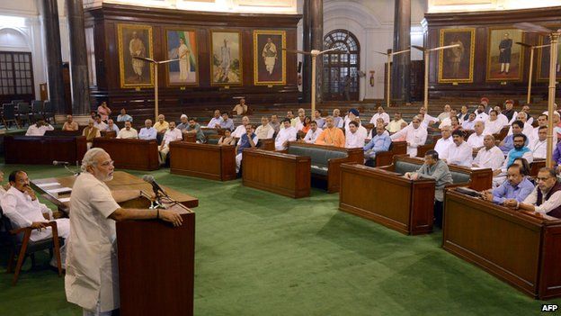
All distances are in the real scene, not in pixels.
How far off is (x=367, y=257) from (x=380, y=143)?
4616 millimetres

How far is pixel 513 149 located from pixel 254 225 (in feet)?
13.7

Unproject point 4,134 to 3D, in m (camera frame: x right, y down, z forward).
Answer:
(-7.75, -0.66, 14.70)

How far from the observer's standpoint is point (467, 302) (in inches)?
186

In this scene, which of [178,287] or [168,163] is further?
[168,163]

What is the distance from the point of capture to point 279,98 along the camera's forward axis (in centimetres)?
2066

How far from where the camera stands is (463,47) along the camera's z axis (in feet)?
67.3

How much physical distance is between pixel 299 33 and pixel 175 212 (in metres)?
21.3

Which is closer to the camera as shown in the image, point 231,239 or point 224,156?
point 231,239

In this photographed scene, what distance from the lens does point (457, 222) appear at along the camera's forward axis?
19.5 feet

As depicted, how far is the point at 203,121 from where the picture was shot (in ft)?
59.0

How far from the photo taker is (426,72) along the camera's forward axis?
13781mm

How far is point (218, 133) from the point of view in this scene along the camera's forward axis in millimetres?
13570

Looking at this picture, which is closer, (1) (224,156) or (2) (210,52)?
(1) (224,156)

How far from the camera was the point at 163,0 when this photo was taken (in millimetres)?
18500

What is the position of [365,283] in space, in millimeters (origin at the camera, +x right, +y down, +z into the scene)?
(845, 1244, 5199)

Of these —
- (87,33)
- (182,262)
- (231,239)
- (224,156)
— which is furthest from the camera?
(87,33)

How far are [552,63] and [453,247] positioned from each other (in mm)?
2346

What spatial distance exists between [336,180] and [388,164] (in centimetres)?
146

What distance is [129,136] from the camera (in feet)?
44.2

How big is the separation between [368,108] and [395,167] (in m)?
10.8

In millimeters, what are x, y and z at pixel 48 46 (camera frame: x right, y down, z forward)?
(-7456, -3591, 16828)

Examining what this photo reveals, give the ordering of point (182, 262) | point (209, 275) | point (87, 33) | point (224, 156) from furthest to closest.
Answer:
point (87, 33) > point (224, 156) > point (209, 275) > point (182, 262)
